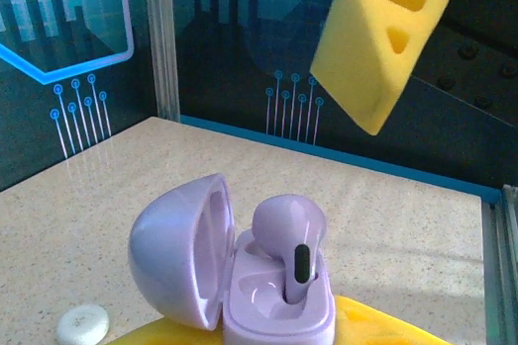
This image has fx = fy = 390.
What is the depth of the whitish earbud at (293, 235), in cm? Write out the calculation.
True size ≈ 2.0 cm
Edge pixels: (274, 196), (315, 277)
Apparent size = √((315 − 274)² + (277 − 196)²) = 91 px
Distance = focal length × true size ÷ apparent size = 390 × 2.0 ÷ 91 = 8.6 cm
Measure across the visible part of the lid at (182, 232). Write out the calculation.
True size ≈ 2.8 cm
Edge pixels: (166, 316), (193, 181)
Apparent size = √((193 − 166)² + (316 − 181)²) = 138 px
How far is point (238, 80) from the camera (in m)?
0.828
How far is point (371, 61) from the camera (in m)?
0.084
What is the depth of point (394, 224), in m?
0.582
